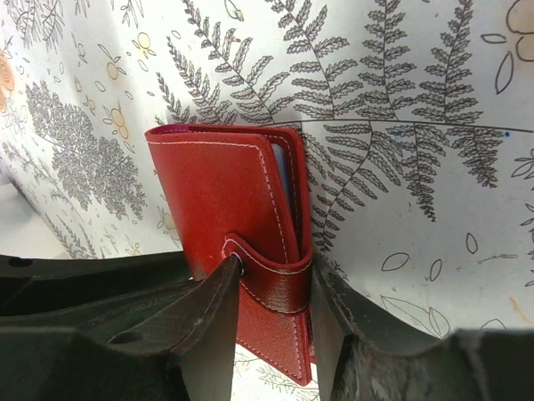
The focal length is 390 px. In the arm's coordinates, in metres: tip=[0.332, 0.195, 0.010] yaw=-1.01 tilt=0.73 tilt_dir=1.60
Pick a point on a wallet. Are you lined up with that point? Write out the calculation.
Wallet: at (239, 205)
Where the gripper would land if it went straight down: (276, 265)
Error right in the image: about -0.009 m
Error up in the image: about 0.027 m
Image right, in the arm's axes = (cos(yaw), sin(yaw)) = (cos(-1.01), sin(-1.01)) = (0.532, -0.847)
Image up, in the arm's axes = (-sin(yaw), cos(yaw)) = (0.847, 0.532)
Move = error right * image right + error up * image up = -0.009 * (0.532, -0.847) + 0.027 * (0.847, 0.532) = (0.018, 0.022) m
New position = tip + move = (0.332, 0.195) + (0.018, 0.022) = (0.350, 0.217) m
Length of the move = sqrt(0.018^2 + 0.022^2) = 0.028 m
Lined up (within 0.02 m)? 0.028 >= 0.02, so no
